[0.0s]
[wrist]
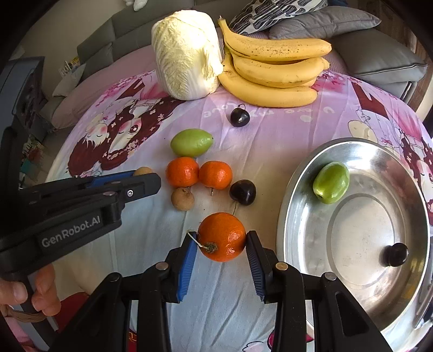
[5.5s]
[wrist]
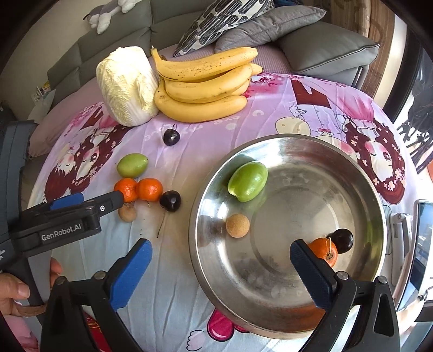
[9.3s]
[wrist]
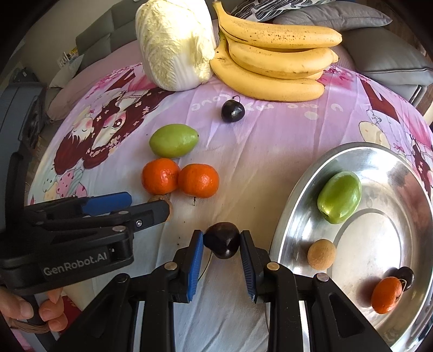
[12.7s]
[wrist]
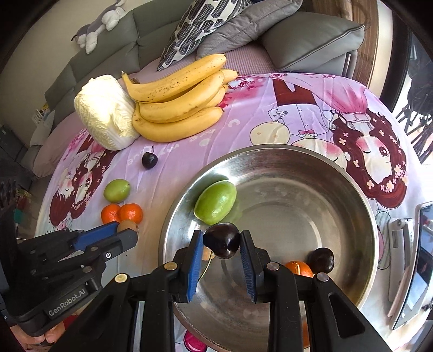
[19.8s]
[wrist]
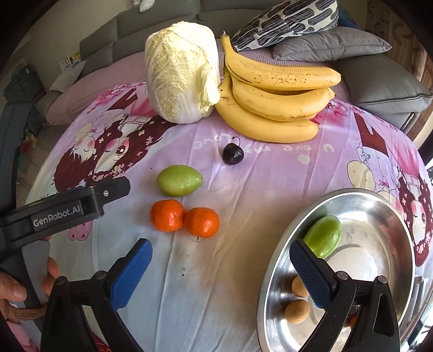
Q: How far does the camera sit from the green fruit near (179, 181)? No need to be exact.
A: 18 cm
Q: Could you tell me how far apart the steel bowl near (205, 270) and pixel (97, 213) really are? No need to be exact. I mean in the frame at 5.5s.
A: 11 cm
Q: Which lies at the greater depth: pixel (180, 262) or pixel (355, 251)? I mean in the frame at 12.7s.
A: pixel (355, 251)
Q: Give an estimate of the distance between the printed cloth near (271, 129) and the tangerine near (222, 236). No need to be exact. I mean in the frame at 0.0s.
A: 17 cm
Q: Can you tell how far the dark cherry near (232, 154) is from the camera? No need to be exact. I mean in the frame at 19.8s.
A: 21 cm
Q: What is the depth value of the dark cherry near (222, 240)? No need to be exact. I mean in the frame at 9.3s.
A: 12 cm
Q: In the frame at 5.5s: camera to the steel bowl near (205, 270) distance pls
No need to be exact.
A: 15 cm
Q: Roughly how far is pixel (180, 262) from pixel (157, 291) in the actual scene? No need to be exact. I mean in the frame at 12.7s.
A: 3 cm
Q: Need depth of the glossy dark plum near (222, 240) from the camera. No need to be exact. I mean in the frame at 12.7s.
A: 11 cm
